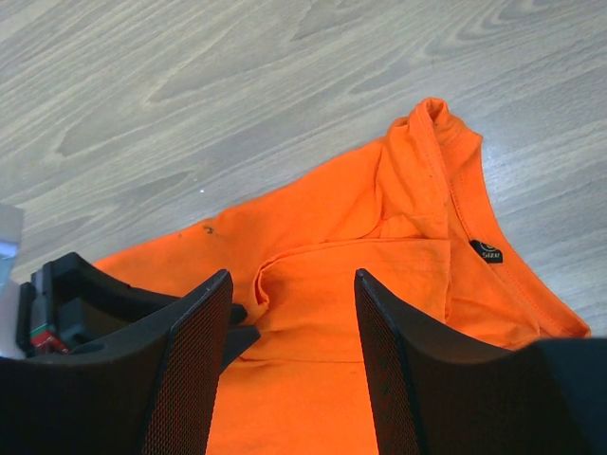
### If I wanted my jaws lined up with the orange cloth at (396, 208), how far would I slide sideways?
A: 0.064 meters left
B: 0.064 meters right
B

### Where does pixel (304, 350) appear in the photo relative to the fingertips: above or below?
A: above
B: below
B

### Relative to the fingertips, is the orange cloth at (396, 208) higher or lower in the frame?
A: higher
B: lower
A

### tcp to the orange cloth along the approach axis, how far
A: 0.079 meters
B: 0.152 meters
A

